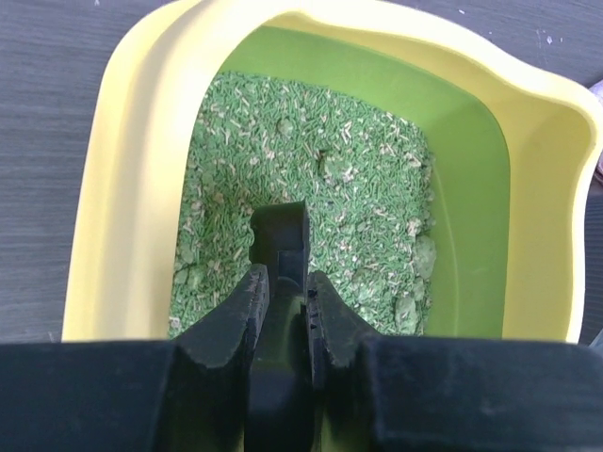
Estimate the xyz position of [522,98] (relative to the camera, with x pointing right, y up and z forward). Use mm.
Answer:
(122, 70, 226)

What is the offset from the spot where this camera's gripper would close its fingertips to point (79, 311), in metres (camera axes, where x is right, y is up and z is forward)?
(-0.091, -0.019, 0.025)

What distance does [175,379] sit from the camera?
4.1 cm

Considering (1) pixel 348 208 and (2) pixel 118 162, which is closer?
(2) pixel 118 162

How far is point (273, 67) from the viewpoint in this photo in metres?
0.259

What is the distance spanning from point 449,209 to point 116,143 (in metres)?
0.258

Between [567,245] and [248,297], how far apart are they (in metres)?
0.205

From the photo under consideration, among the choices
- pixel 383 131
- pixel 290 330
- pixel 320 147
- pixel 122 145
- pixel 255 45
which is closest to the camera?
pixel 290 330

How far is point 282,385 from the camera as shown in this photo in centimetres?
7.5

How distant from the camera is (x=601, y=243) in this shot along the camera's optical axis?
326mm

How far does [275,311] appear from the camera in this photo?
112mm

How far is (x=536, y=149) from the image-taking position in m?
0.263

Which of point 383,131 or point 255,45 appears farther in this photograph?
point 383,131

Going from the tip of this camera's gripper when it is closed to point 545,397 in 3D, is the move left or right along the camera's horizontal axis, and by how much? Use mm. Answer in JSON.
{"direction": "right", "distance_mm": 25}

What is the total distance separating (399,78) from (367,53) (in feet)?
0.146

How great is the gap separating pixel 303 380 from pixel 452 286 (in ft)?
0.920

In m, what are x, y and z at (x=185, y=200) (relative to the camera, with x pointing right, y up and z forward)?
(-0.072, 0.016, 0.252)

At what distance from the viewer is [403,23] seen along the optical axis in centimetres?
17.4

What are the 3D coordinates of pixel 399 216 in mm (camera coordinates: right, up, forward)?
(76, 8, 321)

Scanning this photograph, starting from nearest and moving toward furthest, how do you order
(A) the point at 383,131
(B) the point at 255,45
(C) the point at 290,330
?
1. (C) the point at 290,330
2. (B) the point at 255,45
3. (A) the point at 383,131

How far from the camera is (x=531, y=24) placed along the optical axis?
0.425 meters

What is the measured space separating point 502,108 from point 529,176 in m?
0.048

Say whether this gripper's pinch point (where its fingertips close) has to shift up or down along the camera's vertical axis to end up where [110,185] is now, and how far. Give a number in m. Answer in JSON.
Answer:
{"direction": "up", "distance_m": 0.036}

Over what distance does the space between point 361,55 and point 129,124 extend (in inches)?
5.53

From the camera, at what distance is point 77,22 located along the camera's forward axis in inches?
9.77

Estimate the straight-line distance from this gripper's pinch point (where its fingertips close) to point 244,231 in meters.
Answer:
0.124

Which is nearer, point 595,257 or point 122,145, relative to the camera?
point 122,145
